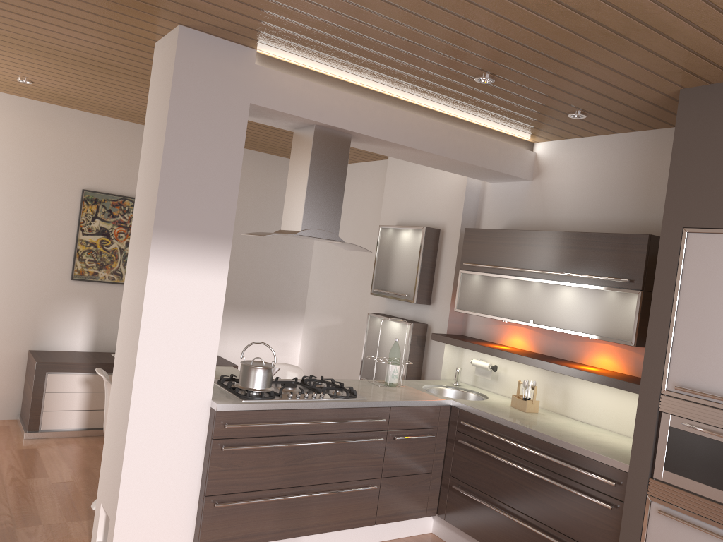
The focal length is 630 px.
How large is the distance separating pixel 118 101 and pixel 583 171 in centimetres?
347

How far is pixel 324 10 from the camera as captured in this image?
2.56 metres

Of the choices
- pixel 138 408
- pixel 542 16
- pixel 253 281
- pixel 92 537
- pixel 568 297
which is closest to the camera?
pixel 542 16

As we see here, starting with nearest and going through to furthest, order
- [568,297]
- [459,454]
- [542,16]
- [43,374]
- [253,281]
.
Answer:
[542,16]
[568,297]
[459,454]
[43,374]
[253,281]

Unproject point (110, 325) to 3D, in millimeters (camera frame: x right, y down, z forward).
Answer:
(-2288, 499, 5706)

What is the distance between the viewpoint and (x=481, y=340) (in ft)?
15.0

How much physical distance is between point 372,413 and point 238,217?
325 cm

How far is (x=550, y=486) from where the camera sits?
11.0ft

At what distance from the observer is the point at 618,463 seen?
9.96 ft

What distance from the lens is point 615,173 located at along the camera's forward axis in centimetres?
385

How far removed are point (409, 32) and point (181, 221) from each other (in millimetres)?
1374

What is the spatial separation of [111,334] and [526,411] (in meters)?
3.78

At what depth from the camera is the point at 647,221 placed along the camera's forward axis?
12.0 feet

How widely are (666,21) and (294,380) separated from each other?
2.77 meters

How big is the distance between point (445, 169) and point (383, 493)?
219 cm

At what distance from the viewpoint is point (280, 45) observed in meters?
3.06

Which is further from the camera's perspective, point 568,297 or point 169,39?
point 568,297

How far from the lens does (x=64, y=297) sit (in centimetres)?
547

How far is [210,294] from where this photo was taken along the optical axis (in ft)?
10.3

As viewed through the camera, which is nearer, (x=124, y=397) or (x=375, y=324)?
(x=124, y=397)

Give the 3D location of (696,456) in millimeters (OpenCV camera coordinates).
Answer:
(1447, 803, 2704)

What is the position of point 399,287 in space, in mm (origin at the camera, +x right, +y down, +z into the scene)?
(302, 133, 5001)
